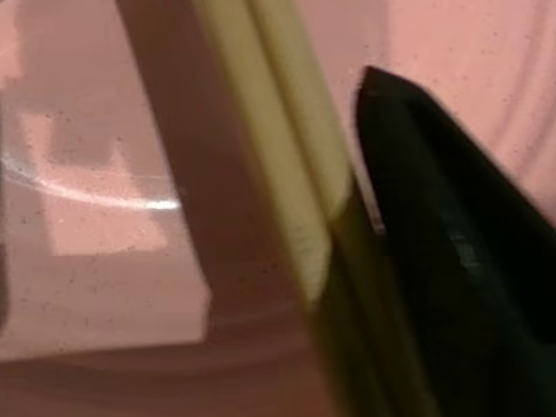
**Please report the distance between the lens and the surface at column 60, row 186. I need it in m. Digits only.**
0.133

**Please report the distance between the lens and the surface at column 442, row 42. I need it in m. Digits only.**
0.158

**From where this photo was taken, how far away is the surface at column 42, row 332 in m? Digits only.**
0.124

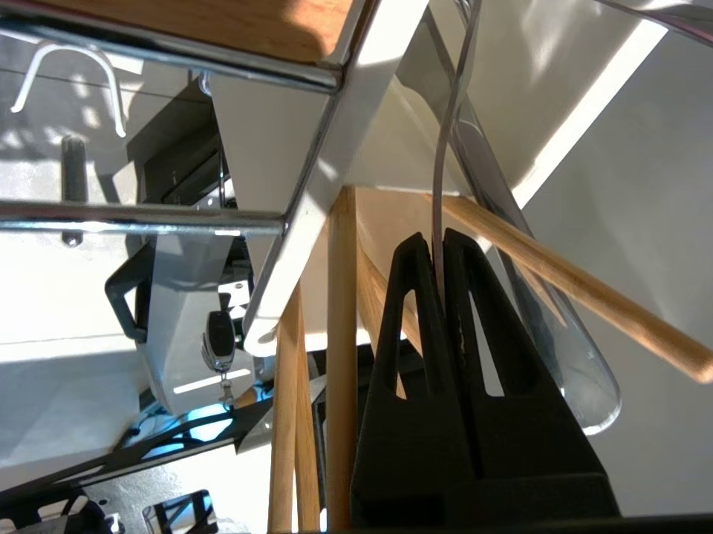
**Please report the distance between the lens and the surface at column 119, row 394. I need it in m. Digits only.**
1.255

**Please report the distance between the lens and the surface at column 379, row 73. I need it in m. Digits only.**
0.099

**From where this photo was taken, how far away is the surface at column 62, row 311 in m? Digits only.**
0.993

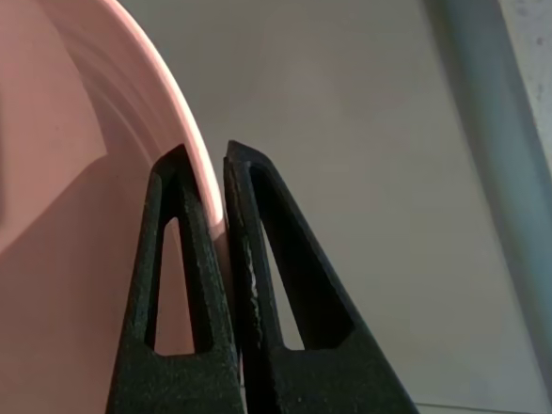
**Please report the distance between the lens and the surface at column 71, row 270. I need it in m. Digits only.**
0.159

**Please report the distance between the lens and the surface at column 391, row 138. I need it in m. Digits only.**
0.345

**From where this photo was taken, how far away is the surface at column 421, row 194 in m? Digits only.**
0.348

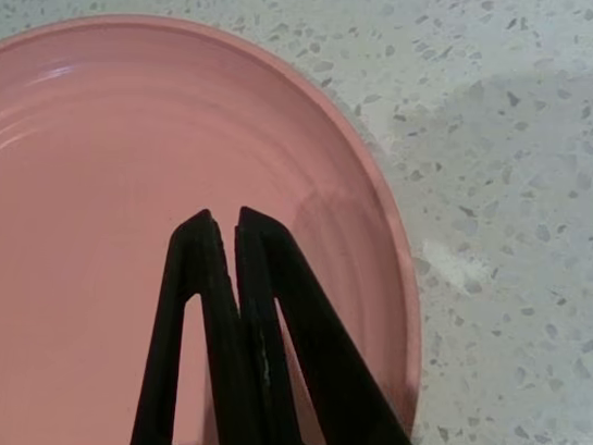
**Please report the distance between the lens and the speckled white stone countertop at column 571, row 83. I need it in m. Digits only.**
0.203

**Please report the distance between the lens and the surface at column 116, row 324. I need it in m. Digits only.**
0.194

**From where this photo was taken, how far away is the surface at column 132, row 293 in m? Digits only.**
0.196

